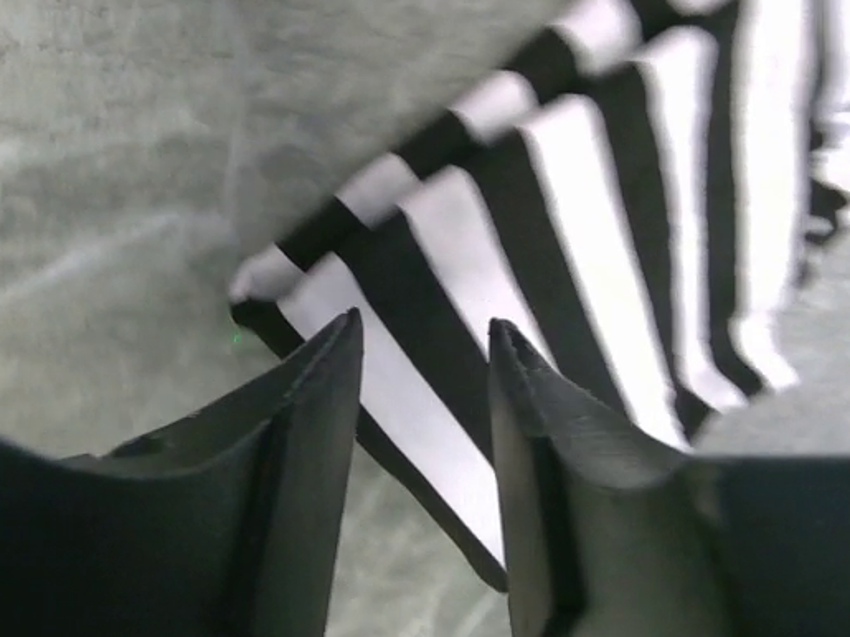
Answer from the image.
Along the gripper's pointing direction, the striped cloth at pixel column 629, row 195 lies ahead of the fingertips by 6 cm.
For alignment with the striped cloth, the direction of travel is right.
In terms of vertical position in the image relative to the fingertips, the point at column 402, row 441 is further down.
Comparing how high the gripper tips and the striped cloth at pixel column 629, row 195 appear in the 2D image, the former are lower.
